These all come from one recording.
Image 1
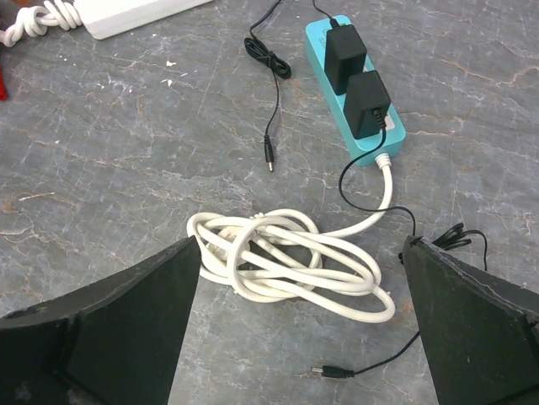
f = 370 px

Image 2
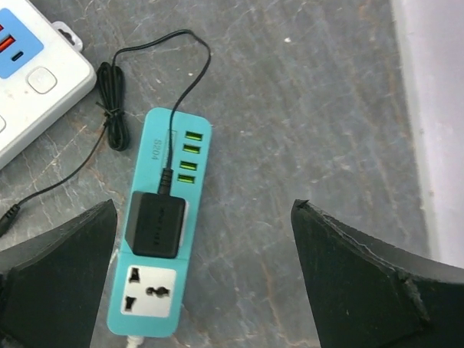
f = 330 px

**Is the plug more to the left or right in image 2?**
left

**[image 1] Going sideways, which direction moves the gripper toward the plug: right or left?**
right

